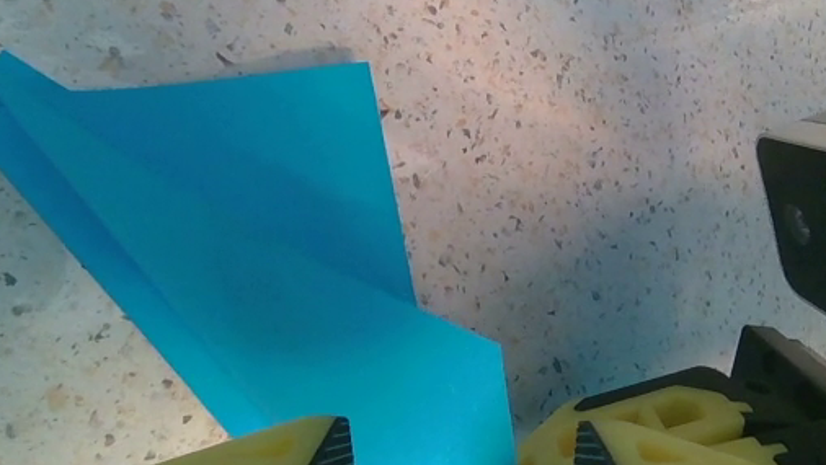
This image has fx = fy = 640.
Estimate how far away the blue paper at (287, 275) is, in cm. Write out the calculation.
Physical span ≈ 6.2 cm
Edge pixels: (178, 371), (391, 186)
Span in pixels = √((391 - 178)² + (371 - 186)²) = 282 px
Distance = focal length · physical span / span in pixels = 640 · 6.2 / 282 = 14.1 cm
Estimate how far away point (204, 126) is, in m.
0.130
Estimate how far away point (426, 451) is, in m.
0.131
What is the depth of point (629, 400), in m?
0.152
